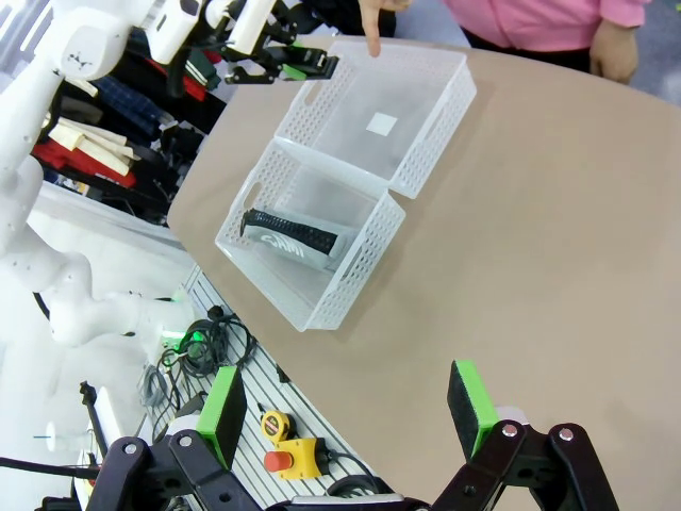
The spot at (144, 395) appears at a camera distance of 106 cm.
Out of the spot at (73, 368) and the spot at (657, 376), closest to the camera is the spot at (657, 376).
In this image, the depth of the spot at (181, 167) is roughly 309 cm.
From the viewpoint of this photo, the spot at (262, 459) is 73 cm away.
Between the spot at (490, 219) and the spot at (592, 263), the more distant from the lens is the spot at (490, 219).
